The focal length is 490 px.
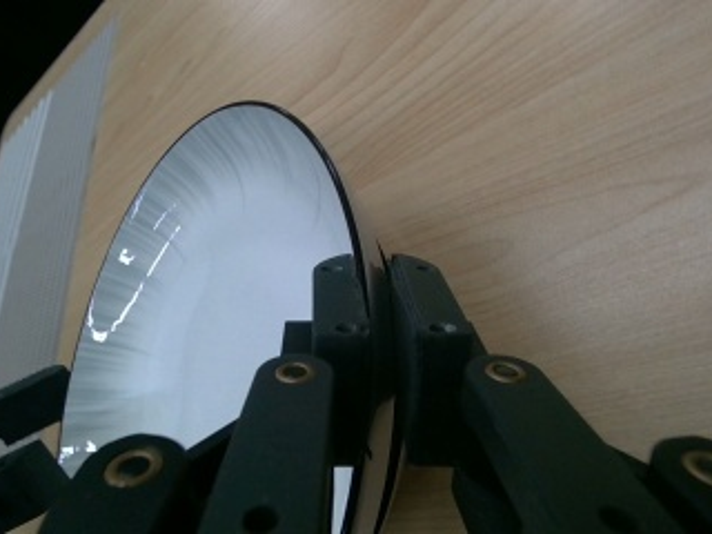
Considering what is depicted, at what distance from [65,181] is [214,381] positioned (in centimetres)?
35.2

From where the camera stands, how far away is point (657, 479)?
0.056 m

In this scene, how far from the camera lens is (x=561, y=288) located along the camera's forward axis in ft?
0.462

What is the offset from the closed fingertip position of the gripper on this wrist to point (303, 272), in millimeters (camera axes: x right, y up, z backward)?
(-22, 4, -57)

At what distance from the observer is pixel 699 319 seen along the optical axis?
11.9cm

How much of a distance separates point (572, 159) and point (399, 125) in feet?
0.238

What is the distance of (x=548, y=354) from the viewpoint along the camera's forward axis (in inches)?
5.42

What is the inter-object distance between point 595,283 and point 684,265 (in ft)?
0.068

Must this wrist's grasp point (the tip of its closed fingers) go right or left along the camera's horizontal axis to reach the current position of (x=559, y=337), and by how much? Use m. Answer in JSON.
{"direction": "right", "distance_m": 0.053}

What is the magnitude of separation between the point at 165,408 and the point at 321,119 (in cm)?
14.7

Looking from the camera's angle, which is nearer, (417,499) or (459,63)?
(417,499)

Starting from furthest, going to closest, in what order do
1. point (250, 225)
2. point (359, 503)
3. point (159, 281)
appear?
point (159, 281) > point (250, 225) > point (359, 503)

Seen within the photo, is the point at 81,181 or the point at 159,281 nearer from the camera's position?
the point at 159,281

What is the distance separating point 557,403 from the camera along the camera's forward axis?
2.57 inches

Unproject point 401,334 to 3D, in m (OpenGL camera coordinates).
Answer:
(0.008, -0.012, -0.087)

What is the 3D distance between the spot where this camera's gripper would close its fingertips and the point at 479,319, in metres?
0.054

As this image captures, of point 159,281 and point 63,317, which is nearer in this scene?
point 159,281

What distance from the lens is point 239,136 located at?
0.175 m

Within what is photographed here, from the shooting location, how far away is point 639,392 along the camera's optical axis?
0.122 m

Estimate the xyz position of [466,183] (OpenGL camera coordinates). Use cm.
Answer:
(3.8, 2.9, -17.1)

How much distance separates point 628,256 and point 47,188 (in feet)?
1.671

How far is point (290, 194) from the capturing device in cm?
17.0

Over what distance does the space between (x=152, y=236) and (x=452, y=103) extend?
0.447 ft

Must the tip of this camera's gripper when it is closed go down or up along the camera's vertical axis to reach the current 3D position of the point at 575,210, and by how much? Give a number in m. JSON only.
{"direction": "up", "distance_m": 0.023}

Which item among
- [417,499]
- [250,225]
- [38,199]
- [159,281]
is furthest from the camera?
[38,199]

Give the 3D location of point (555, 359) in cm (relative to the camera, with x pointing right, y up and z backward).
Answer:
(5.5, -2.6, -13.6)

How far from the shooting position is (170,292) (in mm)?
209
